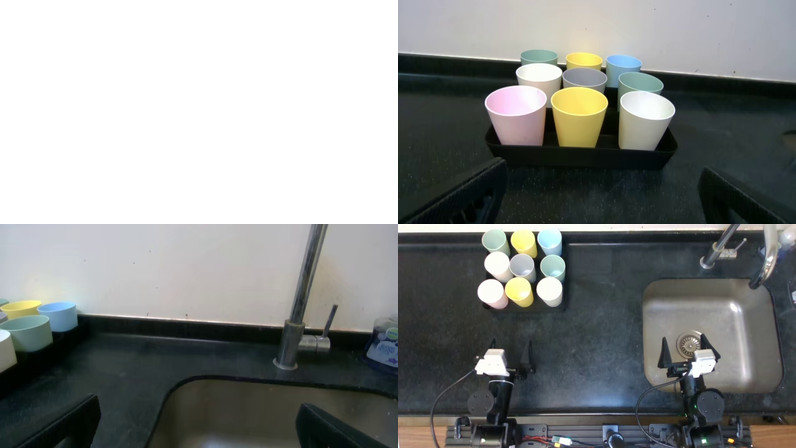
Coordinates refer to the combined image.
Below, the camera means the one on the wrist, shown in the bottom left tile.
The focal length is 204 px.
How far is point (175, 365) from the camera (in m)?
0.424
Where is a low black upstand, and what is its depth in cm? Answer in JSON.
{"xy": [186, 325], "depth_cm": 51.3}
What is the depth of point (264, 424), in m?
0.393
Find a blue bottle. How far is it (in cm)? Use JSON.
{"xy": [384, 342], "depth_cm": 40.4}
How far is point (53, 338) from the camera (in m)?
0.441
